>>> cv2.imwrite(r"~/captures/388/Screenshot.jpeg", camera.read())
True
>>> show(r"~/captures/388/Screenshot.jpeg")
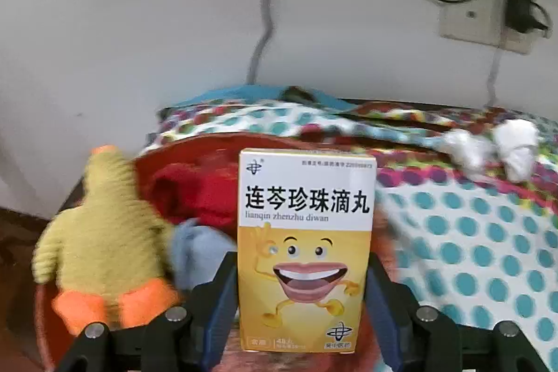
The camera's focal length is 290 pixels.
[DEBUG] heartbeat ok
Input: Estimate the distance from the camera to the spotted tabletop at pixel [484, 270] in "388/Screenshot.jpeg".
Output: That's 218 mm.
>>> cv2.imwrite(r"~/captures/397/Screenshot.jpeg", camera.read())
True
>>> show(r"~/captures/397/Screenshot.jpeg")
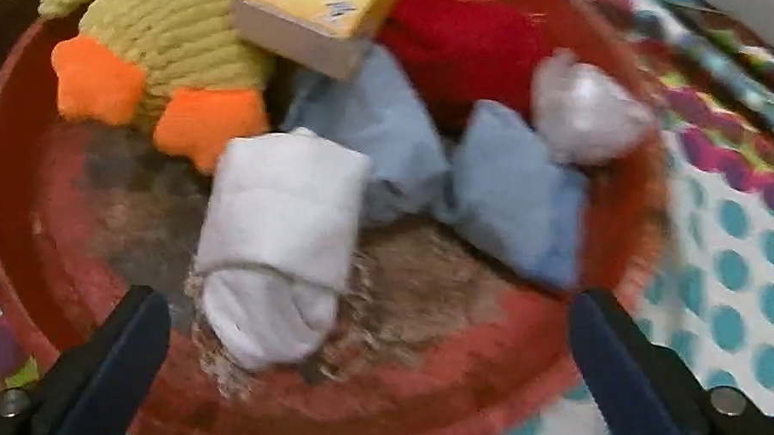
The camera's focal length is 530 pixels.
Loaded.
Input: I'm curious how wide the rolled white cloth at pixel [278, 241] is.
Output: Maybe 56 mm.
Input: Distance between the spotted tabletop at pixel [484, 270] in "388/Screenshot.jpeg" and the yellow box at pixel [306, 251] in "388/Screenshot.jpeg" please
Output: About 209 mm, straight-line.
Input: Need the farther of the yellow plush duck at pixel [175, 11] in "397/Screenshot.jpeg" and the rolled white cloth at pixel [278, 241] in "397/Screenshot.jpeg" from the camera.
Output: The yellow plush duck, by depth.
